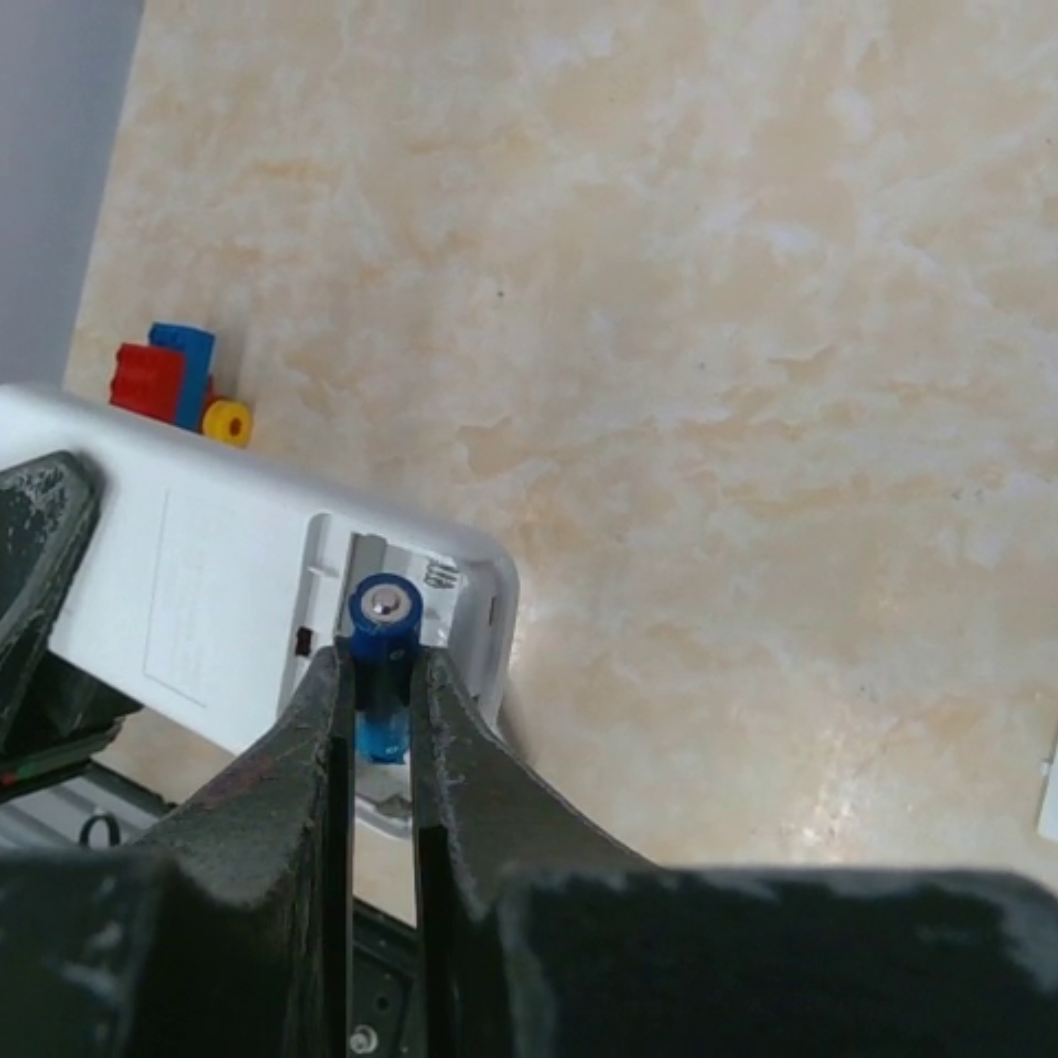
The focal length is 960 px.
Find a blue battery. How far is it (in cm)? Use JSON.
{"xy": [384, 600], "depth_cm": 14.0}
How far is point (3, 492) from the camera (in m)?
0.19
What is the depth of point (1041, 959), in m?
0.03
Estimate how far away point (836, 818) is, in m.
0.39
